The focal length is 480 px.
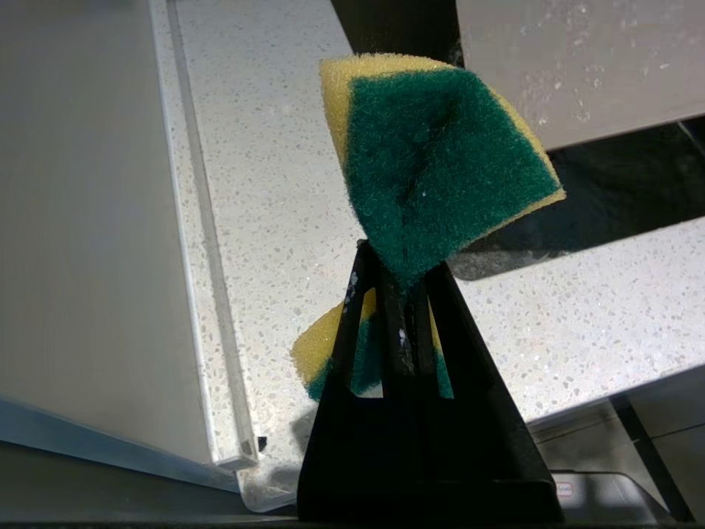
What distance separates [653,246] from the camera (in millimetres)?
341

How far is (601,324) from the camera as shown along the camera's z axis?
0.317m

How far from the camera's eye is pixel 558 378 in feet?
0.989

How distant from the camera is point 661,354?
30.6cm

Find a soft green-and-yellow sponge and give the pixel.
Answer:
(436,155)

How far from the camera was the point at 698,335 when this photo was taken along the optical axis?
12.22 inches

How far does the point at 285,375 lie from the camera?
0.310m

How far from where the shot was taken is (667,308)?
0.319 metres
